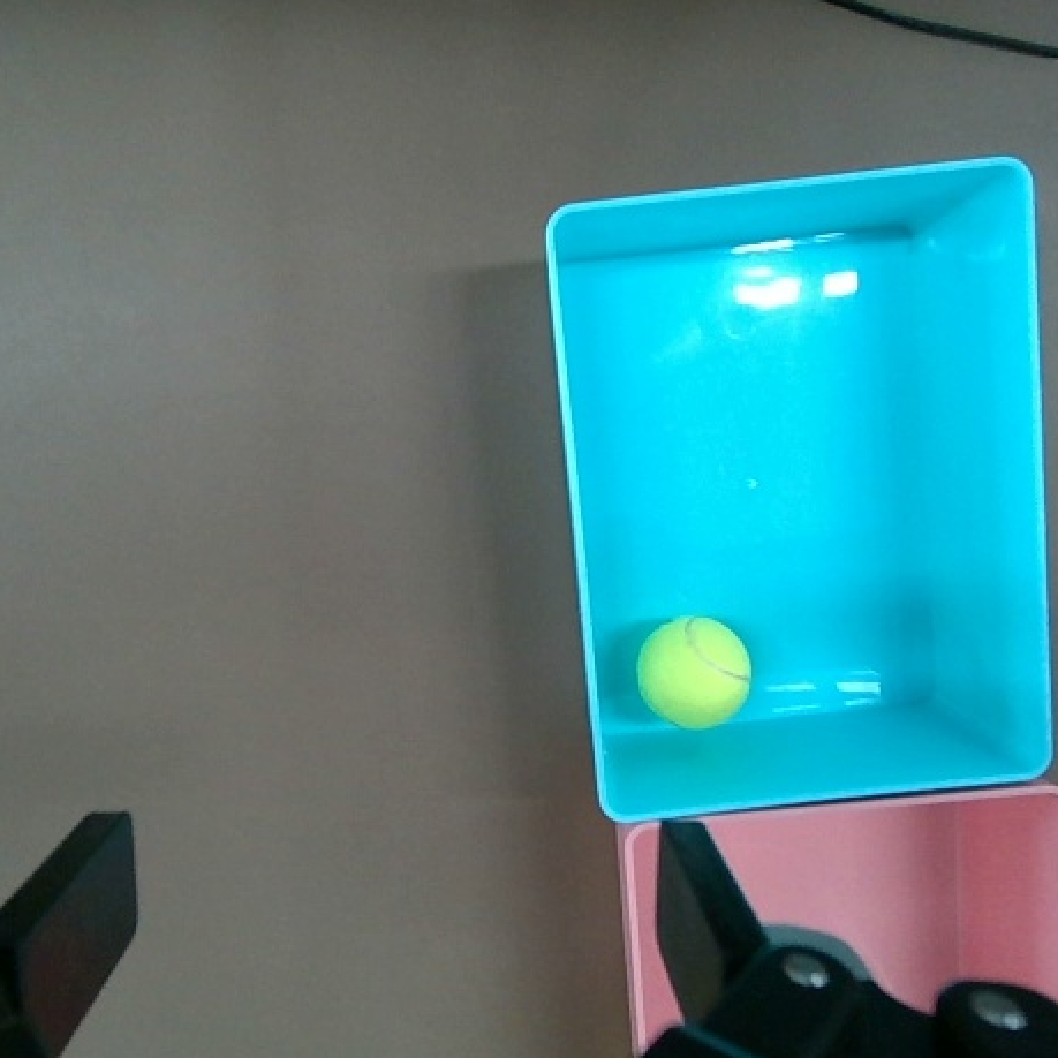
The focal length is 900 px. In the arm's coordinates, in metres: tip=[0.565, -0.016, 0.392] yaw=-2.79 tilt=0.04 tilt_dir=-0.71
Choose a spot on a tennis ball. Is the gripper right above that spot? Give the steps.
Tennis ball: at (694, 671)
Spot straight below the gripper: (452, 561)
Offset right in the picture ≈ 0.138 m
Offset up in the picture ≈ -0.058 m
Picture right, in the arm's axes = (cos(yaw), sin(yaw)) = (cos(-2.79), sin(-2.79)) = (-0.939, -0.344)
Picture up, in the arm's axes = (-sin(yaw), cos(yaw)) = (0.344, -0.939)
Move = offset right * picture right + offset up * picture up = 0.138 * (-0.939, -0.344) + (-0.058) * (0.344, -0.939) = (-0.150, 0.007) m
Goal = tip + move = (0.565, -0.016) + (-0.150, 0.007) = (0.415, -0.009) m
Length of the move = sqrt((-0.150)^2 + 0.007^2) = 0.150 m
Lined up (within 0.02 m)? 0.150 >= 0.02, so no
